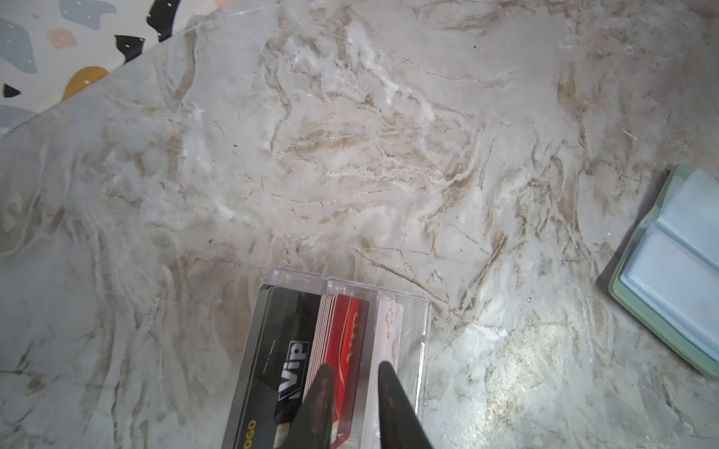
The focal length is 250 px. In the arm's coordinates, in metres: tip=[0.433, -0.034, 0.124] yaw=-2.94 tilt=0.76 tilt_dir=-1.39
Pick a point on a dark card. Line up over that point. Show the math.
Dark card: at (280, 323)
Where the gripper would land: (350, 358)
Offset right in the image: about -0.040 m
Offset up in the image: about 0.019 m
Image right, in the arm's axes = (cos(yaw), sin(yaw)) = (cos(-2.94), sin(-2.94)) = (-0.980, -0.200)
Image up, in the arm's axes = (-sin(yaw), cos(yaw)) = (0.200, -0.980)
Move = offset right * image right + offset up * image up = -0.040 * (-0.980, -0.200) + 0.019 * (0.200, -0.980) = (0.043, -0.011) m
Goal = tip + move = (0.433, -0.034) + (0.043, -0.011) = (0.476, -0.045) m
Distance to move = sqrt(0.043^2 + (-0.011)^2) = 0.044 m
Lined up to begin with (within 0.02 m)? 0.044 >= 0.02, so no
